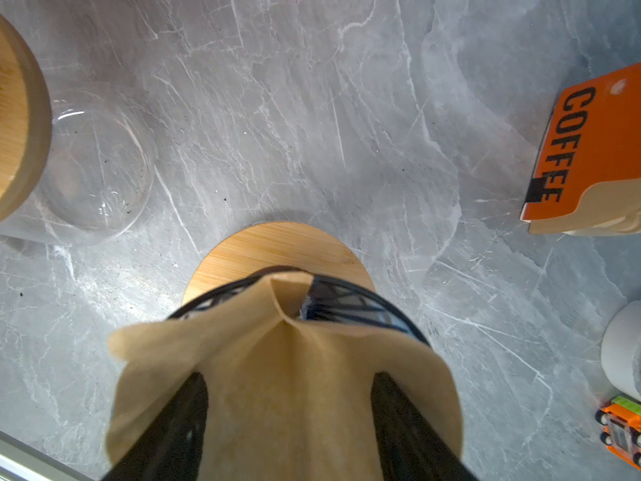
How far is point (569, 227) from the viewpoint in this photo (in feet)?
0.788

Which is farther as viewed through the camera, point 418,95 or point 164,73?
point 418,95

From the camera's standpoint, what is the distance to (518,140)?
26.0 centimetres

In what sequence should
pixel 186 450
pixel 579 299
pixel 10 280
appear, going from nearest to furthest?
1. pixel 186 450
2. pixel 10 280
3. pixel 579 299

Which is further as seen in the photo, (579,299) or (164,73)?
(579,299)

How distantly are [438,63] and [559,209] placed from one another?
14.9 cm

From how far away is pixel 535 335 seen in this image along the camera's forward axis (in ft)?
0.929

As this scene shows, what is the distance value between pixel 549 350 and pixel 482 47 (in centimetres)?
27.0

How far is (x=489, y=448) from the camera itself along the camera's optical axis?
0.289m

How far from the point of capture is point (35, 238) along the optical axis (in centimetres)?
20.4

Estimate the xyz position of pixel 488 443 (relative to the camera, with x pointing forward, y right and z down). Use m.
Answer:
(0.289, 0.162, 0.186)

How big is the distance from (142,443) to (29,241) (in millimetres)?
251

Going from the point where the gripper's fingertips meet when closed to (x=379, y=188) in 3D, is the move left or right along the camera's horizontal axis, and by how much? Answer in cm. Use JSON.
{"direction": "right", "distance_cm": 6.2}

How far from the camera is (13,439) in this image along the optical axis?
221mm

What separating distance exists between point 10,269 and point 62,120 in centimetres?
12.7

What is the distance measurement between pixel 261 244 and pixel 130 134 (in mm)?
174

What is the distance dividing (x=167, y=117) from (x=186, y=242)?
0.099m

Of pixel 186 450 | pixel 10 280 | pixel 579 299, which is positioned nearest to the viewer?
pixel 186 450

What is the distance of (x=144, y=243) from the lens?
8.59 inches

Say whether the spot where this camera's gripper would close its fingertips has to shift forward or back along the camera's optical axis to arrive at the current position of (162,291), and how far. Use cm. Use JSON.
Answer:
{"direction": "forward", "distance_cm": 13.0}

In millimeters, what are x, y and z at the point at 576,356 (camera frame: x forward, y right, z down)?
(292, 245, 105)

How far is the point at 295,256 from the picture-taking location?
5.16 inches

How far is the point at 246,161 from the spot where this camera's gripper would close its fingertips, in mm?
179

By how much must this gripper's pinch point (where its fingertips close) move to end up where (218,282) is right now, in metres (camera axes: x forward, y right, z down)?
(0.031, -0.039, -0.029)

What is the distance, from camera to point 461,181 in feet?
0.838

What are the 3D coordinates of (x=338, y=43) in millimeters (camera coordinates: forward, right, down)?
(226, 14, -156)

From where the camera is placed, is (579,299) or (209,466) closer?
(209,466)
